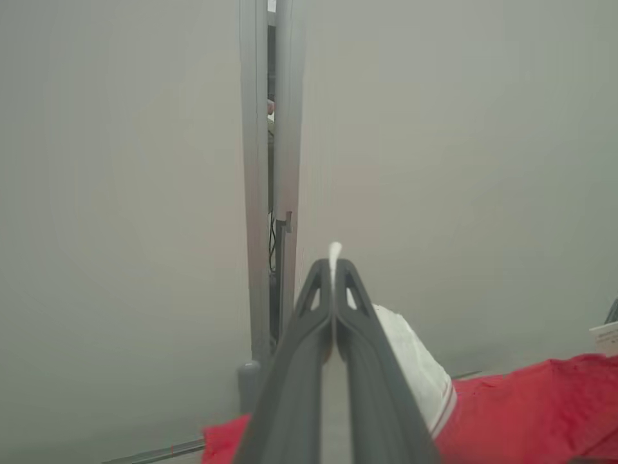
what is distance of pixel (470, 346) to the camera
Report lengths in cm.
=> 65.2
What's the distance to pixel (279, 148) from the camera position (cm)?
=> 42.8
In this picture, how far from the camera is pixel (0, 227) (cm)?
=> 35.8
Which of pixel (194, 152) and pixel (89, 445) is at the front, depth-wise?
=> pixel (194, 152)
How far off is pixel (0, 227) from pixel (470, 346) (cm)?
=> 79.0
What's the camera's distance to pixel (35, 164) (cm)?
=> 34.8
